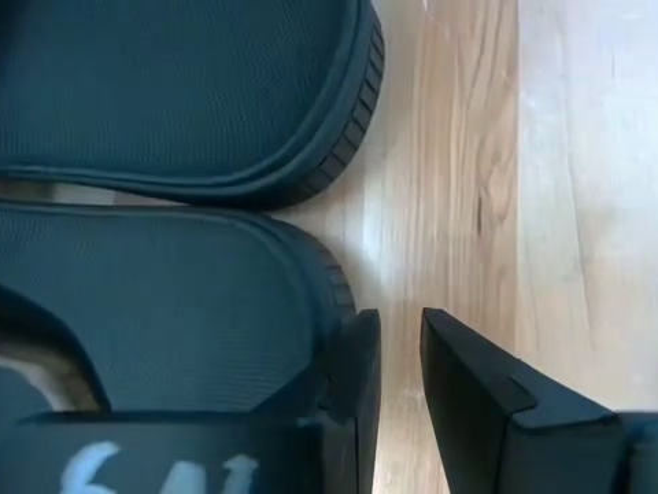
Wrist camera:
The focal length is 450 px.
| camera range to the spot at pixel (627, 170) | 11.2 centimeters |
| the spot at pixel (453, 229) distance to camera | 12.4 centimeters |
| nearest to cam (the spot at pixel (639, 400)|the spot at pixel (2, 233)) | The spot at pixel (639, 400) |
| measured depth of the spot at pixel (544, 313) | 11.5 centimeters |
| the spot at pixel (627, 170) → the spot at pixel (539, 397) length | 8.3 centimeters |
